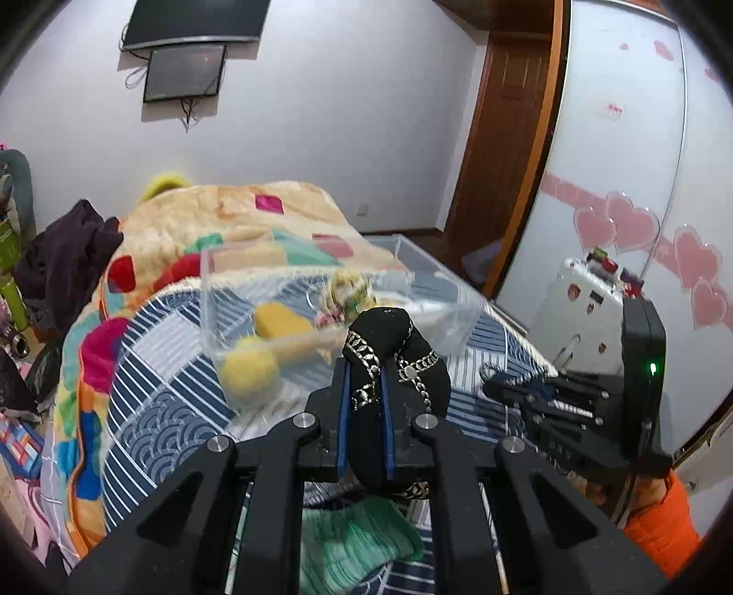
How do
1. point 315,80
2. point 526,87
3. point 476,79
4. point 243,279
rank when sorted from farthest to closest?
point 476,79, point 526,87, point 315,80, point 243,279

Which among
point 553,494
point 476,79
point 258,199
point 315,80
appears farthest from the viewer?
point 476,79

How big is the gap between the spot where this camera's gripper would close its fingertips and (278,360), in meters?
0.08

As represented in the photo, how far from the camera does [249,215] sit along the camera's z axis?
2.141 ft

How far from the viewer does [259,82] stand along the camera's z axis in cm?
107.3

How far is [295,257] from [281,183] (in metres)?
0.59

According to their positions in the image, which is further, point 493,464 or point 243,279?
point 243,279

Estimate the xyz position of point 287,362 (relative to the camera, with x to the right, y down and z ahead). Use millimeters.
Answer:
(-56, 46, 187)

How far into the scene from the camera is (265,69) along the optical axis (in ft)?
3.42

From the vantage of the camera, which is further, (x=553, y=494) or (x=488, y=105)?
(x=488, y=105)

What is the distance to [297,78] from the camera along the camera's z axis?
116.4 centimetres

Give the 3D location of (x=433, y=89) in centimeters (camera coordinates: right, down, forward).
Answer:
(49.2, -153.5, 163.2)

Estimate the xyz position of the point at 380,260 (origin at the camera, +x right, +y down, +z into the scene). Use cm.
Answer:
(1.8, -5.1, 40.0)

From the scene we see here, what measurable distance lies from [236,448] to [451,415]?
21.2 cm

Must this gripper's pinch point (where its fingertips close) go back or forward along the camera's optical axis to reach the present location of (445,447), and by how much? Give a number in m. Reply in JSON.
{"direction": "back", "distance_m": 0.065}

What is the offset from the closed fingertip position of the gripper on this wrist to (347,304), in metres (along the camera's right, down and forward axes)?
(-0.018, -0.027, 0.124)

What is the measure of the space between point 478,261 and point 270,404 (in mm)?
1831

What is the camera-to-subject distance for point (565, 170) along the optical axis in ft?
3.18

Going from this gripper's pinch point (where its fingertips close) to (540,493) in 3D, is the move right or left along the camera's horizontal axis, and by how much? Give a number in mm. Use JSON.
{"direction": "right", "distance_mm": 45}

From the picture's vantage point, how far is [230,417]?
0.621 ft

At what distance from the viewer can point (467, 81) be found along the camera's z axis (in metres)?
1.72

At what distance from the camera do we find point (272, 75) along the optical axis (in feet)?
3.56

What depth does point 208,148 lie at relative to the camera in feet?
3.75

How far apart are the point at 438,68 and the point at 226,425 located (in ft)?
7.66

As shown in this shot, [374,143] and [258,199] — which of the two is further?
[374,143]

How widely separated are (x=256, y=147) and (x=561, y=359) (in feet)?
5.57

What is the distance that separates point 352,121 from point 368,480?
1.83 metres
